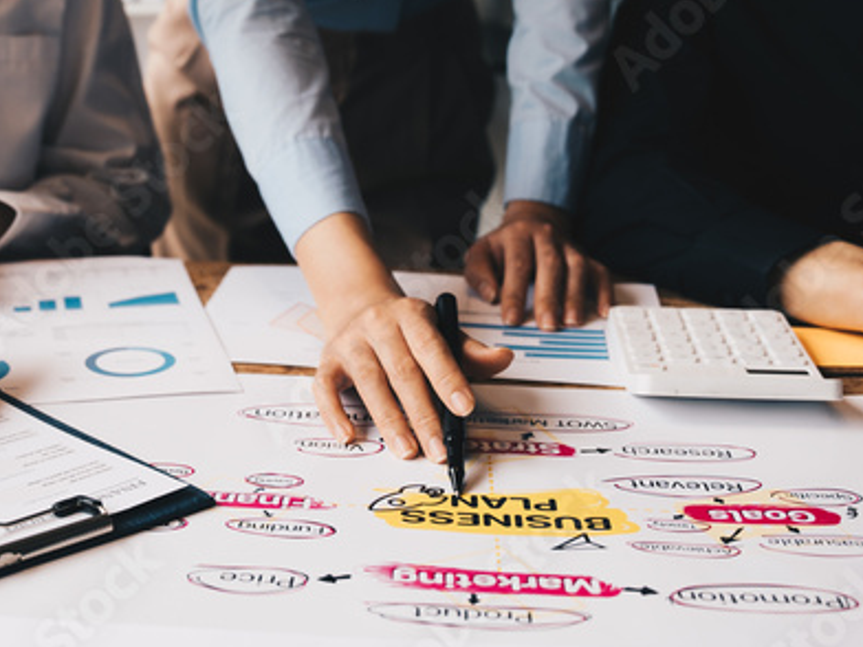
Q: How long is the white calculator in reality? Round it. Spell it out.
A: thirteen centimetres
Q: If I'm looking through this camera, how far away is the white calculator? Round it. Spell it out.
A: seventy-four centimetres
